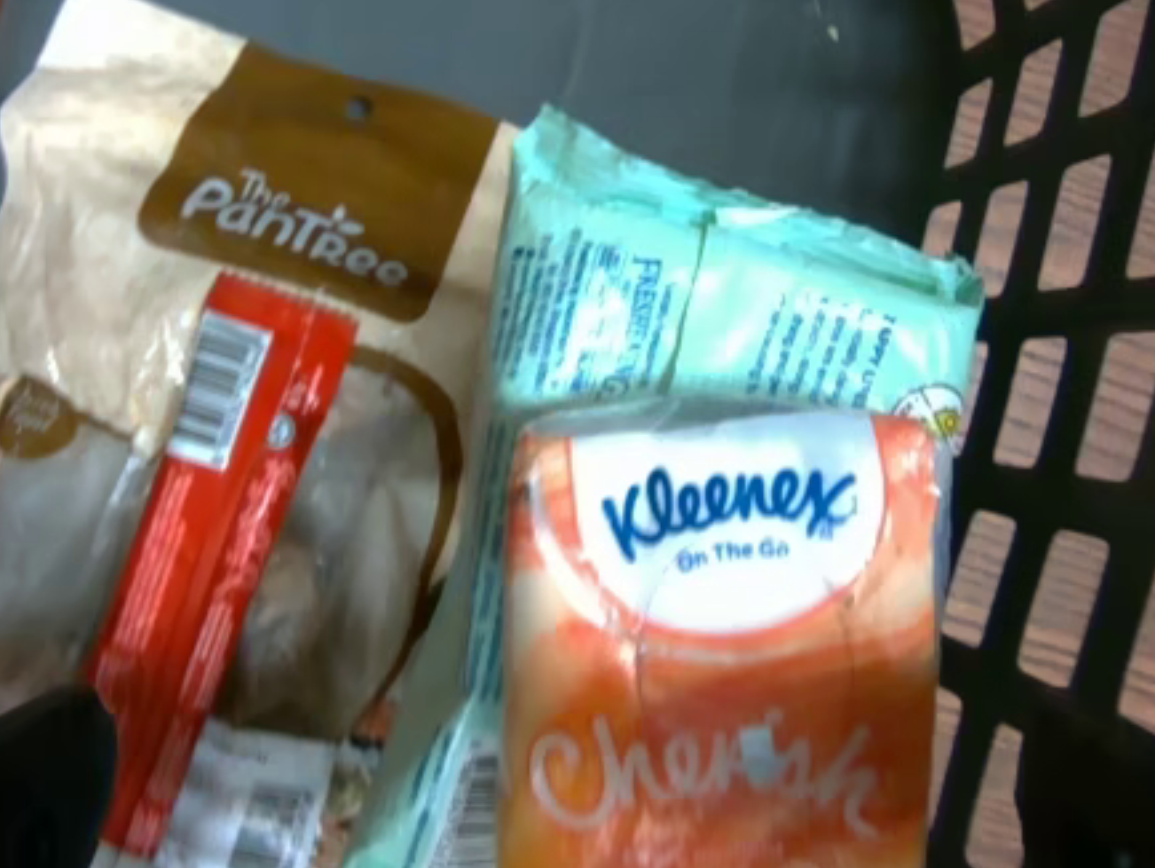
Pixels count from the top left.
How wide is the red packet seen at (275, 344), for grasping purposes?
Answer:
around 27 millimetres
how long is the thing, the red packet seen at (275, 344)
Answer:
around 124 millimetres
